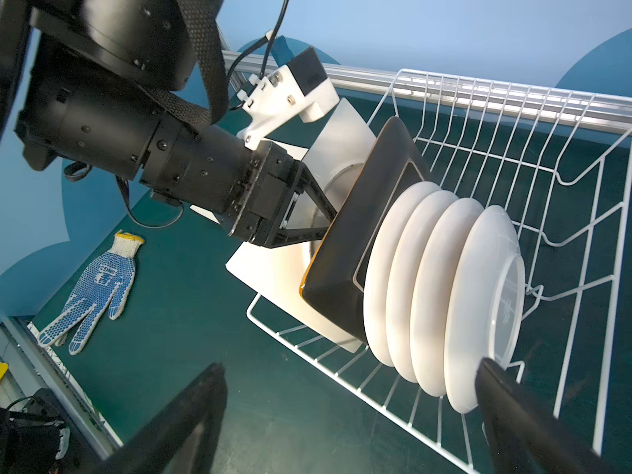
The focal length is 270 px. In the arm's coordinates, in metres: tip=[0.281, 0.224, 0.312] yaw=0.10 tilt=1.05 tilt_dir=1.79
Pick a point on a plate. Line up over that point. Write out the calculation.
Plate: pixel (445, 244)
Where the gripper would land: (390, 396)
Offset right in the image ≈ 0.067 m
Offset up in the image ≈ 0.101 m
Image right, in the arm's axes = (cos(yaw), sin(yaw)) = (cos(0.10), sin(0.10)) = (0.995, 0.100)
Image up, in the arm's axes = (-sin(yaw), cos(yaw)) = (-0.100, 0.995)
Move = offset right · image right + offset up · image up = 0.067 · (0.995, 0.100) + 0.101 · (-0.100, 0.995) = (0.057, 0.107) m
New position = tip + move = (0.281, 0.224) + (0.057, 0.107) = (0.338, 0.331) m
Distance to move = √(0.057² + 0.107²) = 0.121 m
Already lined up (within 0.02 m)? 0.121 ≥ 0.02, so no
